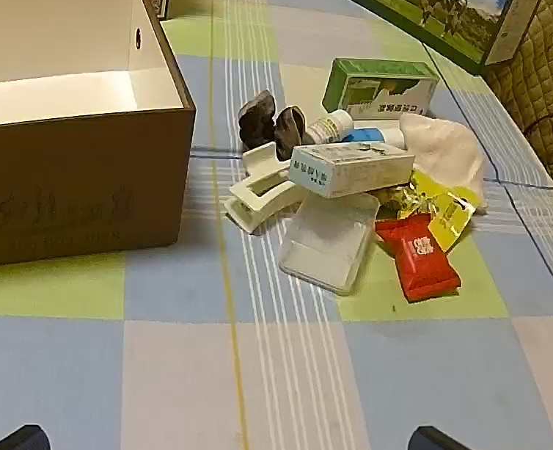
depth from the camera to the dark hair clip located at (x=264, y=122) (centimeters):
45.0
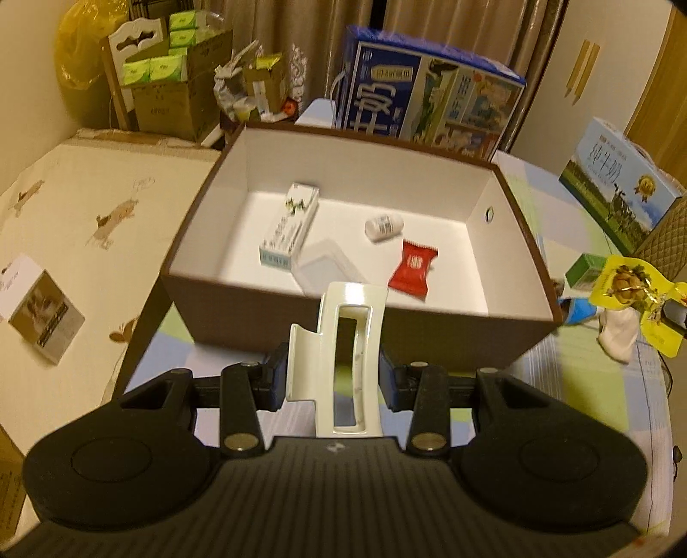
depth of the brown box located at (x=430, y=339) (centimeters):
25.3
